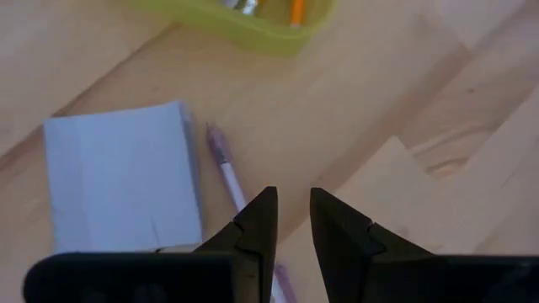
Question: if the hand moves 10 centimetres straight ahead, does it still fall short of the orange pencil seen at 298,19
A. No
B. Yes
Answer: A

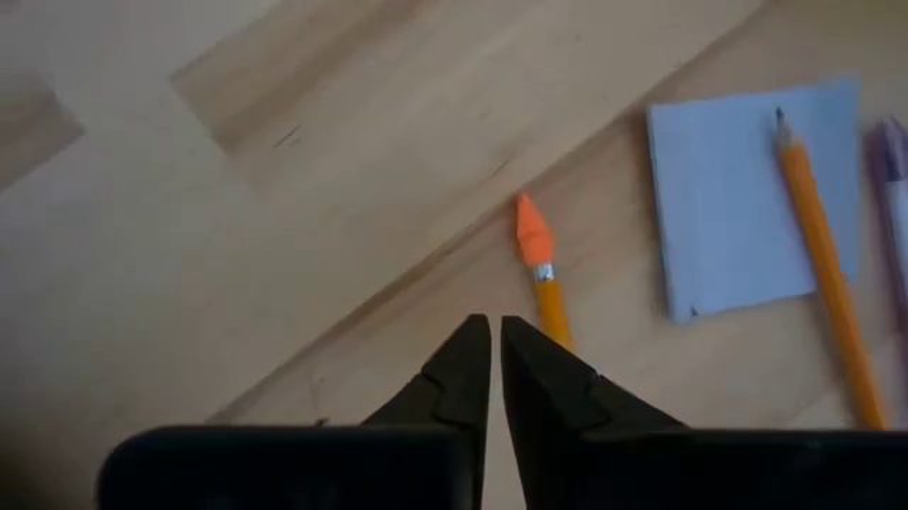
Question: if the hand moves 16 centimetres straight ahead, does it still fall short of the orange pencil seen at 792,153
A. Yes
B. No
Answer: B

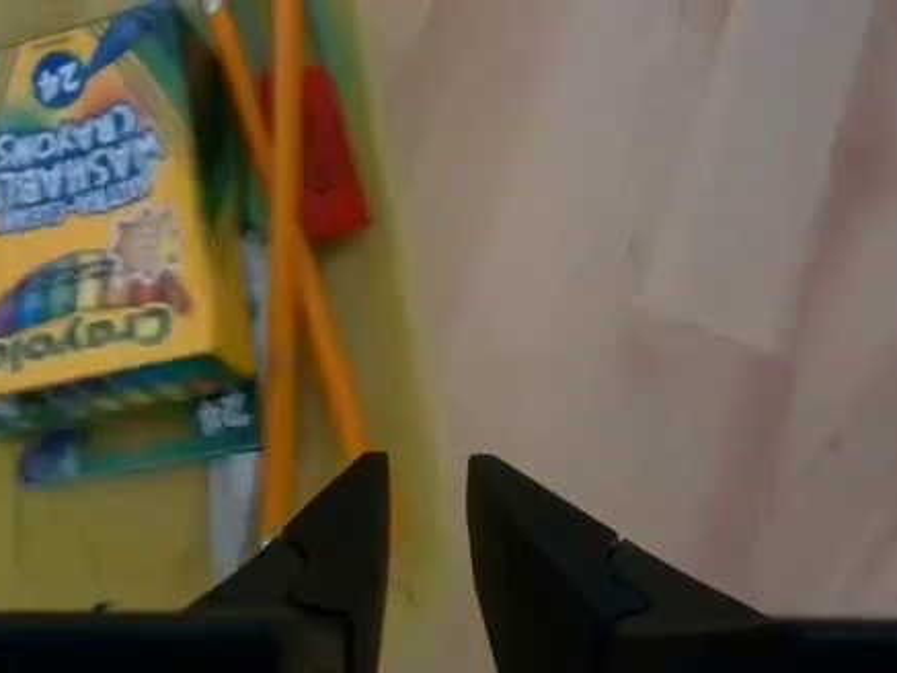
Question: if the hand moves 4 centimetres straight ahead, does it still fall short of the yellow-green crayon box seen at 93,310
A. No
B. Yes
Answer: B

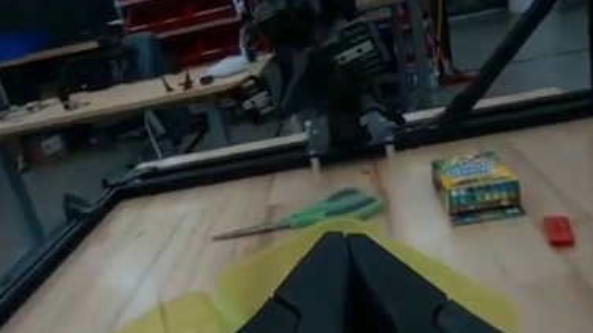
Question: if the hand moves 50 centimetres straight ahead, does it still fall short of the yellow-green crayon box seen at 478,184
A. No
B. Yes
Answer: A

